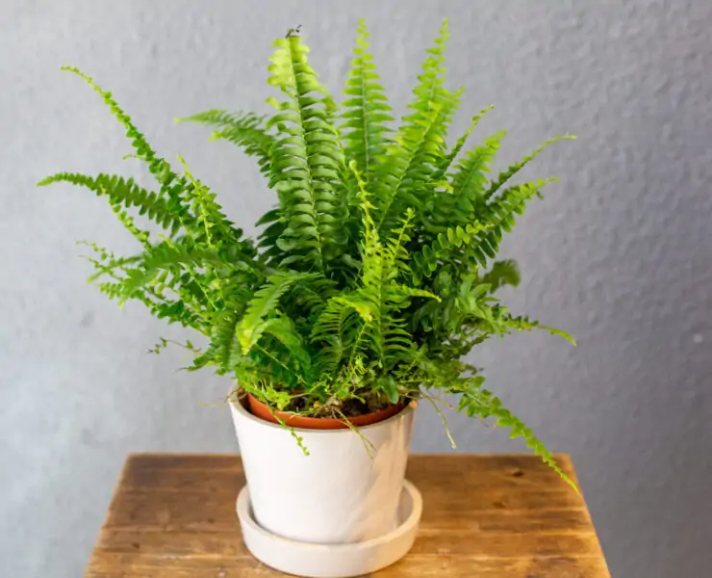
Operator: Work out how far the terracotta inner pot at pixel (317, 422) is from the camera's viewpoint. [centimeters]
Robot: ~94.4cm
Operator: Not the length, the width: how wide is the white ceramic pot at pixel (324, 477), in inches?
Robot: ~4.8in
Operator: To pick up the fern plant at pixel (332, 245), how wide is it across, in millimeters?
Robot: ~415mm
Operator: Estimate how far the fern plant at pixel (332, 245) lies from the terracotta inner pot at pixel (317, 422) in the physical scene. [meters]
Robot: ~0.136m
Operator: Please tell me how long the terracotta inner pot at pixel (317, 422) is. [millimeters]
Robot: ~118mm
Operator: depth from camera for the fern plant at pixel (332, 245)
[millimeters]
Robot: ~942mm
